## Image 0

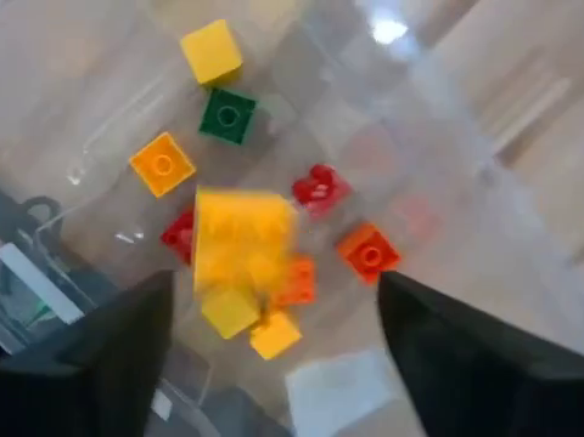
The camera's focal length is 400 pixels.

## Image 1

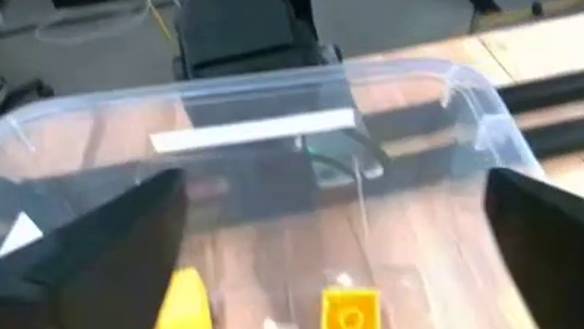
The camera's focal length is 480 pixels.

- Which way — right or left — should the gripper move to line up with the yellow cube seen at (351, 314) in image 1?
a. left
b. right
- b
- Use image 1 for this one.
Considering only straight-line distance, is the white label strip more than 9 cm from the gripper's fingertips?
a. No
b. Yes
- b
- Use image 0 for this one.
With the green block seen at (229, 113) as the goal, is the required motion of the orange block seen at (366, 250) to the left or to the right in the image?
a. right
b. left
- b
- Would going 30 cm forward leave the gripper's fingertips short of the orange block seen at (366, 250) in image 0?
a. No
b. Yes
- a
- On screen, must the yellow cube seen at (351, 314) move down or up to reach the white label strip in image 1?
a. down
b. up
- b
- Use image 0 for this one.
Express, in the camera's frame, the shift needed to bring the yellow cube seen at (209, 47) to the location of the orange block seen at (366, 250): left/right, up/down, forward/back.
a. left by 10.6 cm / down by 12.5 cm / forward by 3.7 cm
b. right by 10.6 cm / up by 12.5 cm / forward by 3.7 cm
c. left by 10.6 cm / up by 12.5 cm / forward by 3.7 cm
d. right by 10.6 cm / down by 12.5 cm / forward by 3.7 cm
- d
